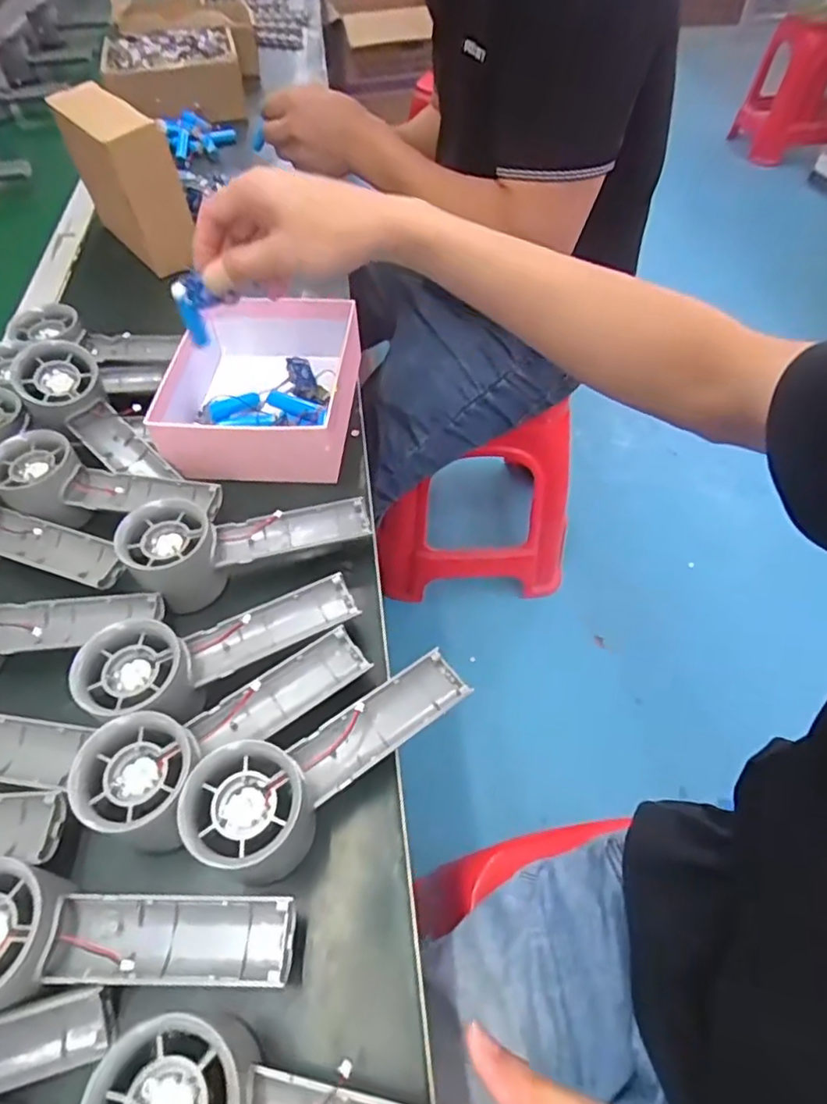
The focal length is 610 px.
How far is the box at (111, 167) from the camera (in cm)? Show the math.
Opposite edges: (88, 81), (174, 275)
True size ≈ 22.6 cm
Size in pixels = √((174 − 88)² + (275 − 81)²) = 212 px
Distance = focal length × true size ÷ size in pixels = 610 × 22.6 ÷ 212 = 65.0 cm
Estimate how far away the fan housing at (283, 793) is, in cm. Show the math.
Opposite edges: (435, 650), (218, 869)
True size ≈ 16.3 cm
Size in pixels = √((435 − 218)² + (869 − 650)²) = 308 px
Distance = focal length × true size ÷ size in pixels = 610 × 16.3 ÷ 308 = 32.3 cm
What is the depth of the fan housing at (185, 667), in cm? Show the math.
Opposite edges: (67, 680), (359, 614)
True size ≈ 17.7 cm
Size in pixels = √((359 − 67)² + (680 − 614)²) = 299 px
Distance = focal length × true size ÷ size in pixels = 610 × 17.7 ÷ 299 = 36.1 cm
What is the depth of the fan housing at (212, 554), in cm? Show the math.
Opposite edges: (144, 590), (356, 497)
True size ≈ 15.9 cm
Size in pixels = √((356 − 144)² + (590 − 497)²) = 232 px
Distance = focal length × true size ÷ size in pixels = 610 × 15.9 ÷ 232 = 41.8 cm
